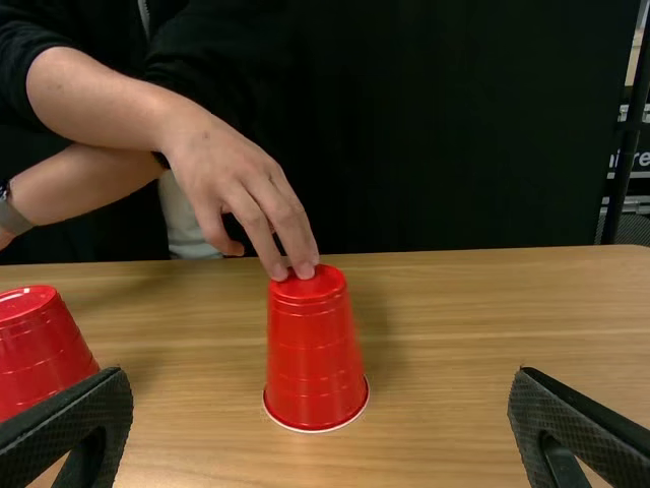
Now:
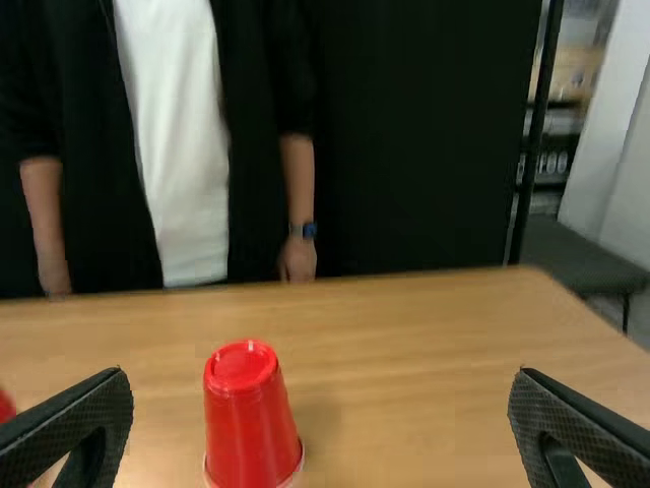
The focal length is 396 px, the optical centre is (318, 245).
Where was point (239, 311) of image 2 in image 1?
hidden
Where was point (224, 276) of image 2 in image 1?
hidden
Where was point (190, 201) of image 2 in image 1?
hidden
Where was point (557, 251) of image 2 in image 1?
out of view
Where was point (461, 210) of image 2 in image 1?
[542, 192]
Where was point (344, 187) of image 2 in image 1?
[415, 160]
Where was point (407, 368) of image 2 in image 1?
[488, 327]
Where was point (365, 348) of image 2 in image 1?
[438, 305]
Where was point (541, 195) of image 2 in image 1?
[632, 194]
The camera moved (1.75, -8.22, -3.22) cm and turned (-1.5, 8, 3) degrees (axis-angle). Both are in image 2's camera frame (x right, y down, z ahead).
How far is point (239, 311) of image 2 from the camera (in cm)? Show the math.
Same point in image 1: hidden, so can't triangulate
Estimated depth ≈ 60.8 cm
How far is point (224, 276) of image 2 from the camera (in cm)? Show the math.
Same point in image 1: hidden, so can't triangulate
Estimated depth ≈ 72.5 cm
